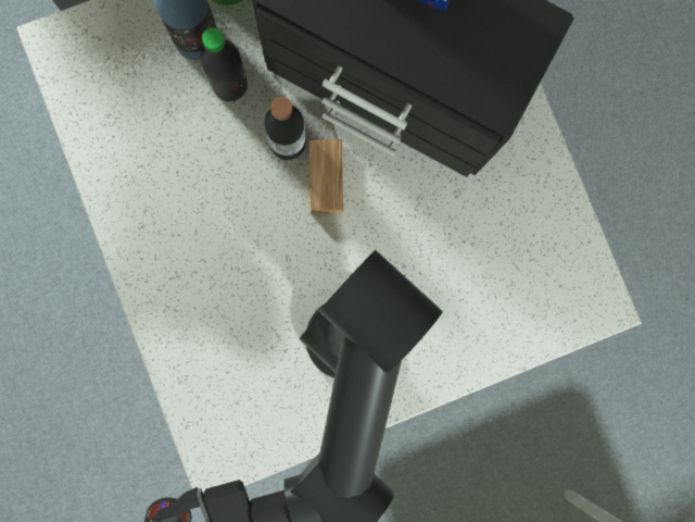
Where along the depth axis is the bottle seen at (x=223, y=66), counting from the camera?
1.33 m.
Camera distance of the block seen at (x=326, y=176)?
1.45 m.
How far does the camera sit from the spot at pixel (x=273, y=141)?
1.38 m.
the depth at the spot at pixel (x=426, y=273)?
1.48 m.
what's the real distance the bottle seen at (x=223, y=66) to the block seen at (x=326, y=176)
0.24 m.
Estimate the distance between the camera and the spot at pixel (x=291, y=140).
1.35 m.
Range to the spot at pixel (x=305, y=71)?
1.38 m.
Please determine how far apart the spot at pixel (x=291, y=140) and the spot at pixel (x=331, y=166) are.
0.12 m.
